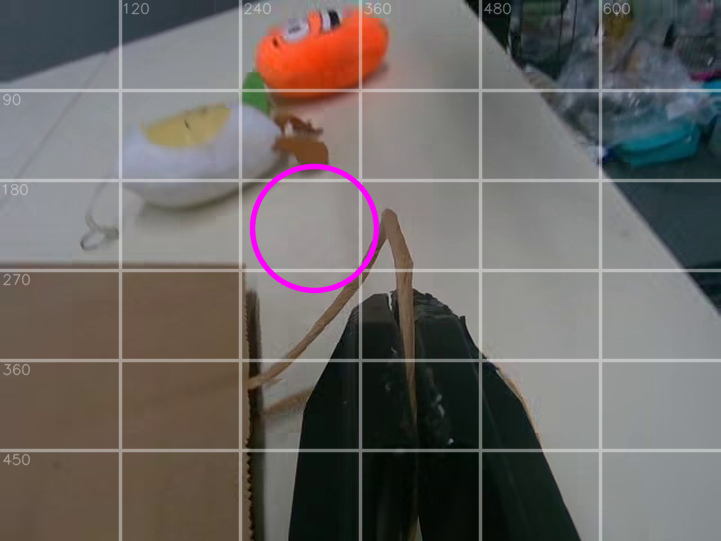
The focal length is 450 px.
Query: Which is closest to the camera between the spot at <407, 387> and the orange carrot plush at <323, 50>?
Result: the spot at <407, 387>
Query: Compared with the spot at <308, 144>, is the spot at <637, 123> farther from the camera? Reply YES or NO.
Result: YES
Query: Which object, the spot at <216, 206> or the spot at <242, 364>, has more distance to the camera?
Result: the spot at <216, 206>
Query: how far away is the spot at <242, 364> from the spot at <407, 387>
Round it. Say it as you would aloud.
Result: four inches
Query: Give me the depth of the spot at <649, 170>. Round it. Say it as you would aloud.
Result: thirty-nine inches
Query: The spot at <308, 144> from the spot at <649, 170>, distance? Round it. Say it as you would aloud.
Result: forty inches
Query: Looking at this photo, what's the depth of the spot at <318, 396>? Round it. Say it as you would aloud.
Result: three inches
